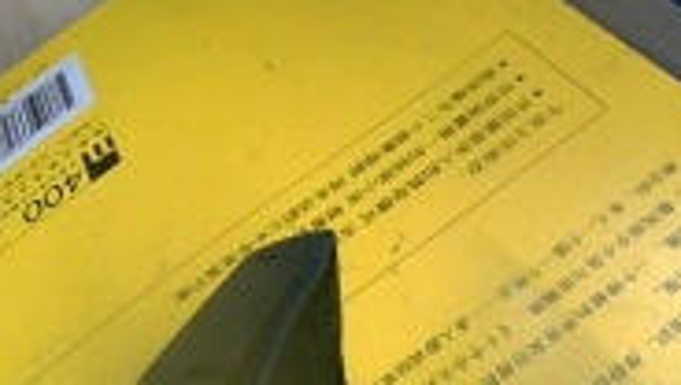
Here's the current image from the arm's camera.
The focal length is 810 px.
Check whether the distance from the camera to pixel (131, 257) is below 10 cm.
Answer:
no
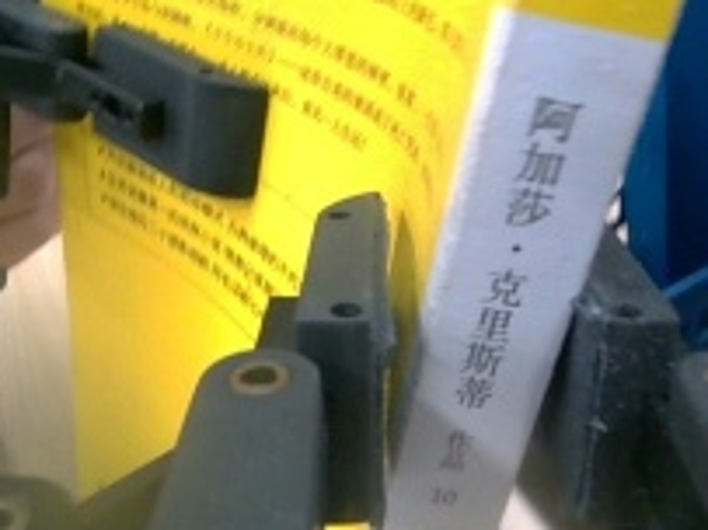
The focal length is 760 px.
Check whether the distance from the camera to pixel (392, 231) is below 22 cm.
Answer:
yes
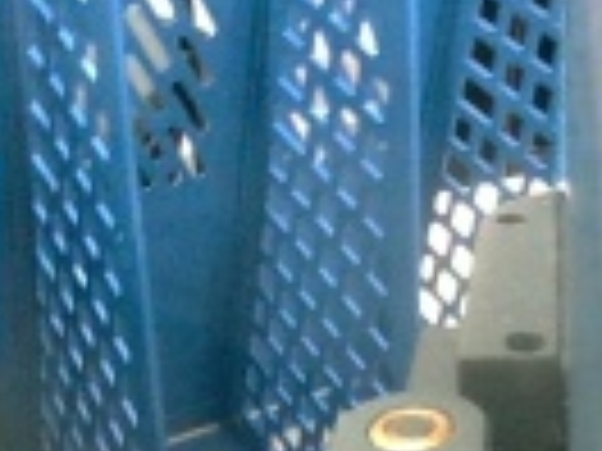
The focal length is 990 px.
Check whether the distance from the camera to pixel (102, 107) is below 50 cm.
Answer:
yes
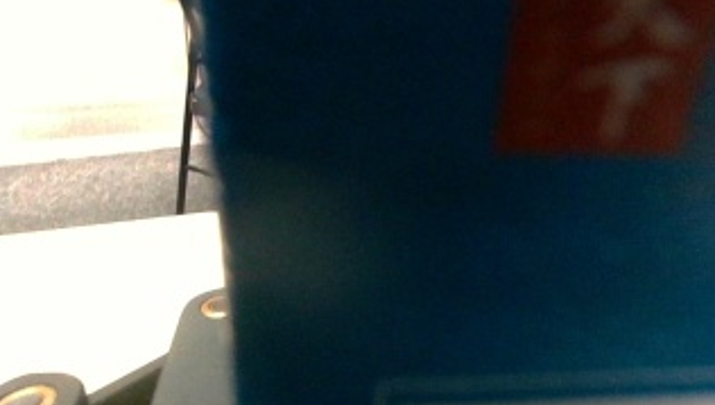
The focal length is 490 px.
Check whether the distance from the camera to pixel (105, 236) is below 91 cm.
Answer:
yes
